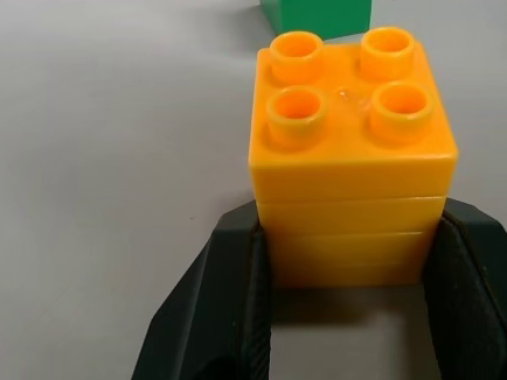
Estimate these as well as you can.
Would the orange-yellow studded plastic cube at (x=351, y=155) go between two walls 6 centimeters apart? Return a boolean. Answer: true
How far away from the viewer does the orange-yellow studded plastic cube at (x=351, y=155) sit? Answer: 7.3 centimeters
